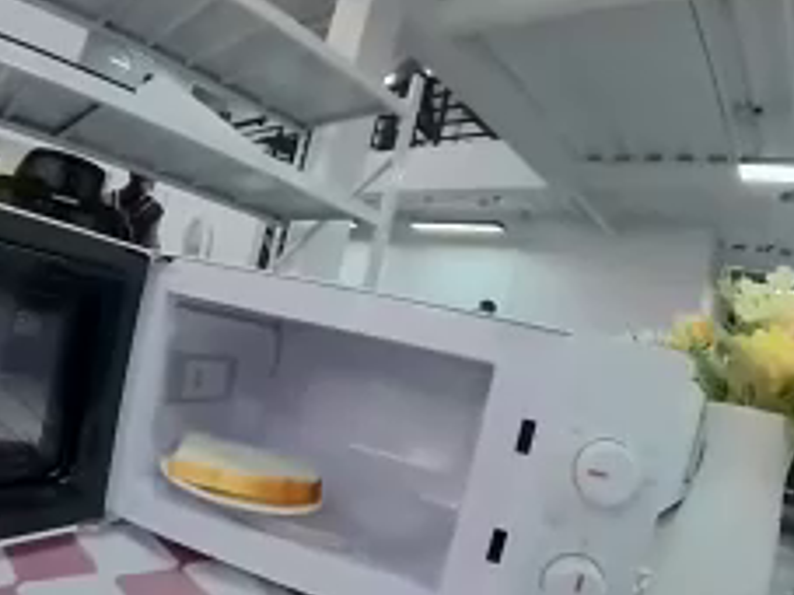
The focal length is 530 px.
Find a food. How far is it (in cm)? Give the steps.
Location: (243, 481)
Edges: (172, 455), (320, 495)
Apparent size = √((320 - 172)² + (495 - 455)²) = 153 px
Physical size ≈ 12.9 cm
Distance from the camera = focal length · physical size / apparent size = 530 · 12.9 / 153 = 44.7 cm
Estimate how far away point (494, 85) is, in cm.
296.8
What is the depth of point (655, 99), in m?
2.77
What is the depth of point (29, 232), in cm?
31.0
